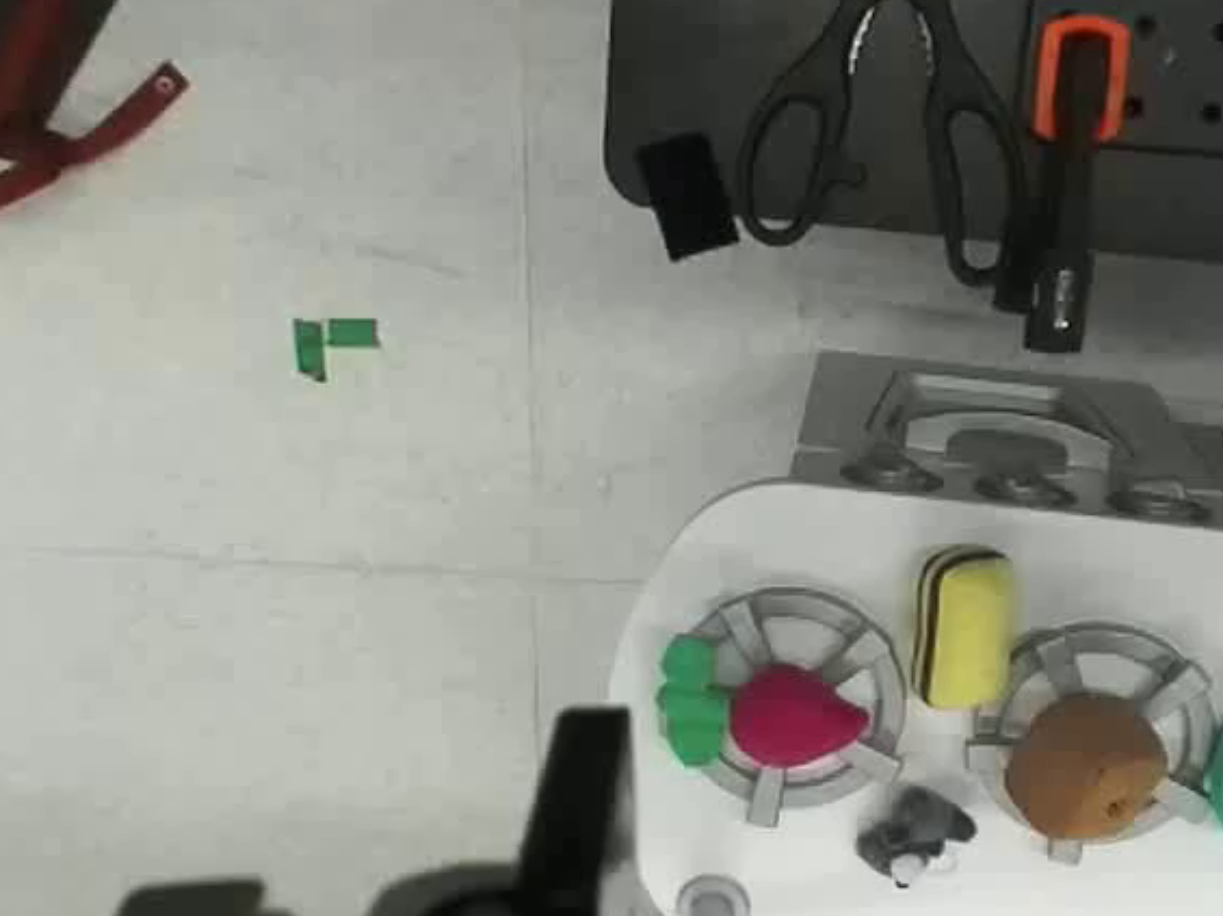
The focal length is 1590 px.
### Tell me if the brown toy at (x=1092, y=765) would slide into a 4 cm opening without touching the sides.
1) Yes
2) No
2

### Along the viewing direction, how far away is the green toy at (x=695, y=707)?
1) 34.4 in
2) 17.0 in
1

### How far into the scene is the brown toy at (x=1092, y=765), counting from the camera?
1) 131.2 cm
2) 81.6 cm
2

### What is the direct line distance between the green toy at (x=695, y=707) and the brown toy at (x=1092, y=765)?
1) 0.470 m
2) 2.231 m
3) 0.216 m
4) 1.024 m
3

